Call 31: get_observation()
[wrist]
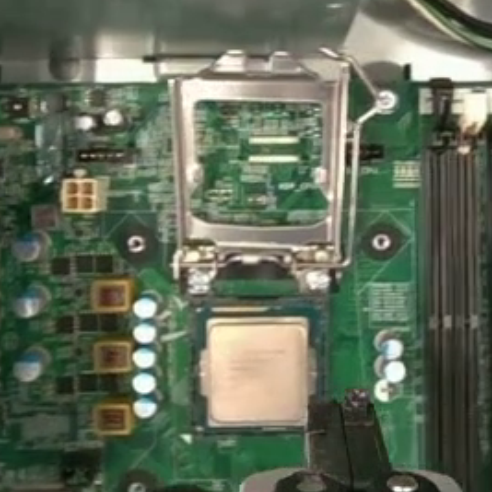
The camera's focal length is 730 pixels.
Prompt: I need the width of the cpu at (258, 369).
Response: 0.033 metres

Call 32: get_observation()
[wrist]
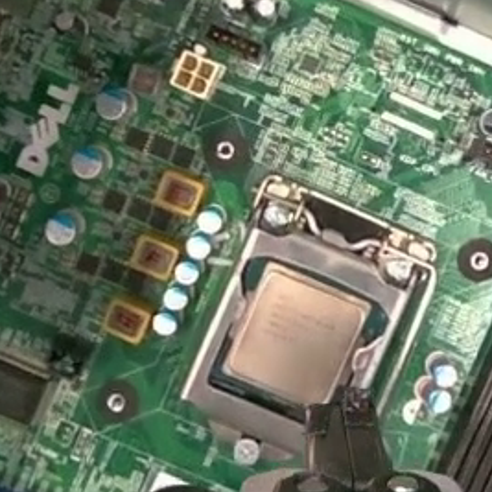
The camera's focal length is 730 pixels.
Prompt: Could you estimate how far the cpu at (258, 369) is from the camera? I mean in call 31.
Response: 0.219 metres

